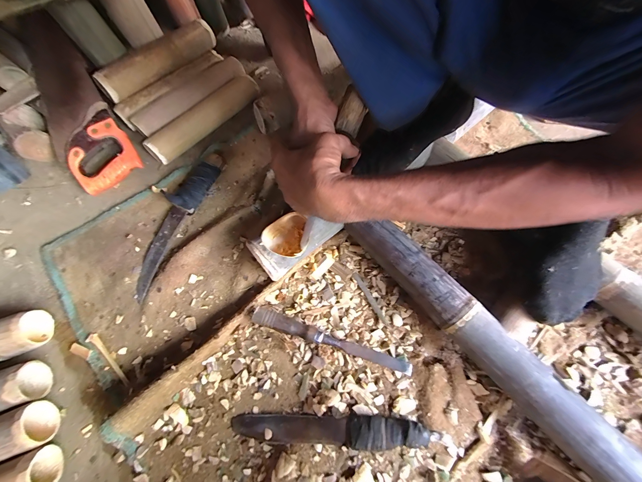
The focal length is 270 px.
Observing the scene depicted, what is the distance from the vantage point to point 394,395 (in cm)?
38.2

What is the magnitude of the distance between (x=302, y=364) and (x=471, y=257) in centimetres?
32.9

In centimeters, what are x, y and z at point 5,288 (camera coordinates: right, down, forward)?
(-52.6, 7.9, 45.1)

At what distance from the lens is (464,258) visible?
1.507 feet

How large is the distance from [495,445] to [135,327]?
54.3 cm

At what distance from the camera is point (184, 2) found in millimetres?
593

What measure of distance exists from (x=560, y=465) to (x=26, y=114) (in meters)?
1.055

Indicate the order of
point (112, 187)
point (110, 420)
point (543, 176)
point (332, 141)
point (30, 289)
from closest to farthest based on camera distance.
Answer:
1. point (543, 176)
2. point (332, 141)
3. point (110, 420)
4. point (30, 289)
5. point (112, 187)

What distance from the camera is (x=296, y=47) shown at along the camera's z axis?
1.027ft

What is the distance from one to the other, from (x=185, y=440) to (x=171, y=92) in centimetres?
63.1

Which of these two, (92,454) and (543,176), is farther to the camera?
(92,454)

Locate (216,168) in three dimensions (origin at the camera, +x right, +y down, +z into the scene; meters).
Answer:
(-0.201, -0.139, 0.518)

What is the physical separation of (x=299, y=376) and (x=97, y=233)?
0.444 meters

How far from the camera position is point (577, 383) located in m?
0.380

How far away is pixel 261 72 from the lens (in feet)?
2.173

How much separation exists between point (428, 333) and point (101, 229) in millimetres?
596

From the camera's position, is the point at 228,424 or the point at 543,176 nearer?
the point at 543,176

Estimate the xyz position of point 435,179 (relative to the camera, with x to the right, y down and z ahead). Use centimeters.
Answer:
(10.3, -5.6, 24.4)

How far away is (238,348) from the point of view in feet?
1.353

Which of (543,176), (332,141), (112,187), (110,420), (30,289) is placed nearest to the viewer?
(543,176)

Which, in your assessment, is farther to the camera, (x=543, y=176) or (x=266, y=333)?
(x=266, y=333)

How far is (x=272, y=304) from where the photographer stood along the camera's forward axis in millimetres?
438

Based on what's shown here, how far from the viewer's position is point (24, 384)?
0.357m
